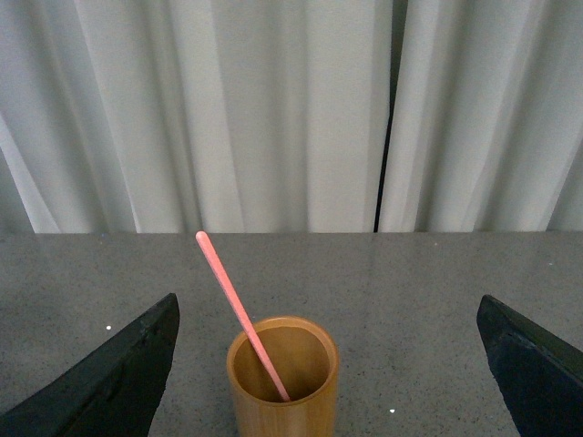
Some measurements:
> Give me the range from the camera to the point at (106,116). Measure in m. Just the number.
0.55
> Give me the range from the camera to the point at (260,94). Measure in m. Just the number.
0.55
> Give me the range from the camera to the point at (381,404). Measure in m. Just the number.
0.37
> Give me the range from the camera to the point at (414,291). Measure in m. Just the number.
0.53
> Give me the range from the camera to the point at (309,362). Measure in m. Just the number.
0.31
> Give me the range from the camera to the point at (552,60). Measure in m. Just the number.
0.54
